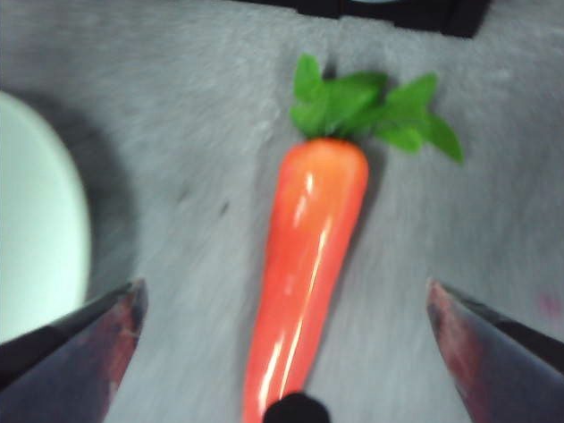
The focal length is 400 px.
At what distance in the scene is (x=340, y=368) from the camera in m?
0.191

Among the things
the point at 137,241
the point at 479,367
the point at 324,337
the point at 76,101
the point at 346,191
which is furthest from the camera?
the point at 76,101

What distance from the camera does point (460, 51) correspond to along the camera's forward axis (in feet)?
0.681

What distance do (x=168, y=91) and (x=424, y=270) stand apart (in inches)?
6.60

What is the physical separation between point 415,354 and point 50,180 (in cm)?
21.0

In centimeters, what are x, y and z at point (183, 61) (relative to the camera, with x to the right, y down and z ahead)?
(-5.6, -8.6, 23.1)

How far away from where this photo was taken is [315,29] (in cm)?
22.2

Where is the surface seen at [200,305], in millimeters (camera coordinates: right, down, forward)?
(-41, 48, 206)

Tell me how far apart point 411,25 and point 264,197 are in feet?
0.390

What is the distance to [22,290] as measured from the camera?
0.217 m

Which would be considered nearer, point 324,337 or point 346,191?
point 346,191

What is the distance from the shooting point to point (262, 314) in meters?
0.181

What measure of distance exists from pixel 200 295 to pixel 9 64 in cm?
18.7

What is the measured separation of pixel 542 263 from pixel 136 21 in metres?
0.253

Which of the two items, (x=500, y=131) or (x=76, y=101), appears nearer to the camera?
(x=500, y=131)

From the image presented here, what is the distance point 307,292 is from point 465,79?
0.135 meters

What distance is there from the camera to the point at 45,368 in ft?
0.274

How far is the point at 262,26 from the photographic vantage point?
0.747ft

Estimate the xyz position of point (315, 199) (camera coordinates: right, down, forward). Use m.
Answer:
(0.014, -0.005, 0.170)

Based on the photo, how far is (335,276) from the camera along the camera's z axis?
0.182 meters

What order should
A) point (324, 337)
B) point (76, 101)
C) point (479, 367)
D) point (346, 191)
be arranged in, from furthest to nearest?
point (76, 101)
point (324, 337)
point (346, 191)
point (479, 367)

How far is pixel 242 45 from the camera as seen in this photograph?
22.8 cm

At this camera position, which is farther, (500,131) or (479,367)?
(500,131)
